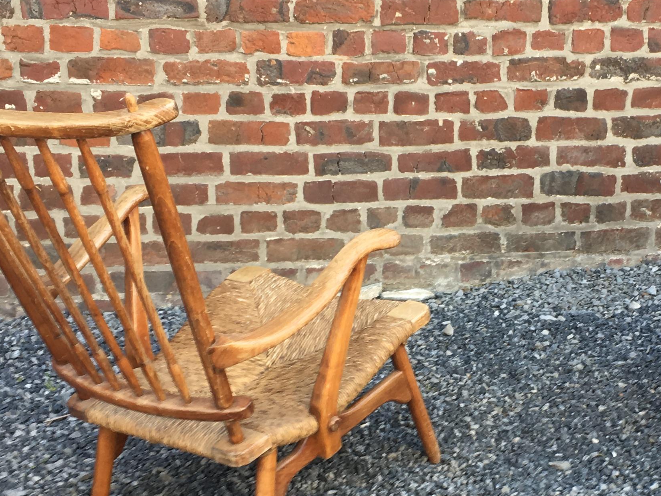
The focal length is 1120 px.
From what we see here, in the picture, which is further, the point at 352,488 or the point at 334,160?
the point at 334,160

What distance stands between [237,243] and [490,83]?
3.16ft

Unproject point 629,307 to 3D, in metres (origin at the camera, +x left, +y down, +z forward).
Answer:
(-0.96, 0.19, 3.51)

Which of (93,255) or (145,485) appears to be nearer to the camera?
(93,255)

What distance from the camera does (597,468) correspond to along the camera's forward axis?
2.60 metres

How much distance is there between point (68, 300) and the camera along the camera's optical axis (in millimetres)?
2201

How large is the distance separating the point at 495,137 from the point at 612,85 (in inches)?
16.6

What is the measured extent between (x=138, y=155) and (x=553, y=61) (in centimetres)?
203

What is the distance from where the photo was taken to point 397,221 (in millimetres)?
3729

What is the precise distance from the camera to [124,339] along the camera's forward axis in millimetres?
2770

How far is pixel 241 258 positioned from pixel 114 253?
1.27ft

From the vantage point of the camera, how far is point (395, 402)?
2996 mm

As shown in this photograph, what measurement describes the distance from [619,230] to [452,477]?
4.82 ft

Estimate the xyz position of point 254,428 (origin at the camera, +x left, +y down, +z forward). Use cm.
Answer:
(15, 36, 226)

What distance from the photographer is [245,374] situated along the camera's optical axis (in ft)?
8.51

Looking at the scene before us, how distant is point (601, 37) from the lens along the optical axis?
358 cm

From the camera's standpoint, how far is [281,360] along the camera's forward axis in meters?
2.62

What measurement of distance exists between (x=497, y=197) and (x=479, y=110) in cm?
30

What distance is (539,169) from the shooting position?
369 cm

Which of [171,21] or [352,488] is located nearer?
[352,488]

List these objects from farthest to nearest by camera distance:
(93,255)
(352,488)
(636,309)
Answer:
(636,309)
(352,488)
(93,255)

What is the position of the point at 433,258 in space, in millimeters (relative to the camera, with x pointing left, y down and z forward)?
(-348, 33, 3761)

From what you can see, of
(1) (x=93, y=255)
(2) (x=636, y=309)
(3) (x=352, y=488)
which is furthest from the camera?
(2) (x=636, y=309)
